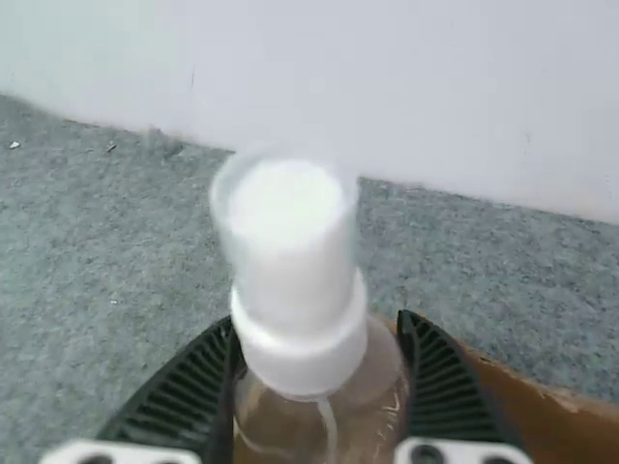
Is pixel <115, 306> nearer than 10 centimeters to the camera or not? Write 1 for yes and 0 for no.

0

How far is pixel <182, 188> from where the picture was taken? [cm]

Approximately 40.0 centimeters.

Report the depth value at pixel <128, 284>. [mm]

About 329 millimeters from the camera.

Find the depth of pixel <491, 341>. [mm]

Close to 284 millimeters.

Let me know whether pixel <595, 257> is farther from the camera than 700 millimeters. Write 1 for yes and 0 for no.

0

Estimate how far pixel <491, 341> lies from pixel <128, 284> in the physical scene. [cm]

About 26.1 centimeters.

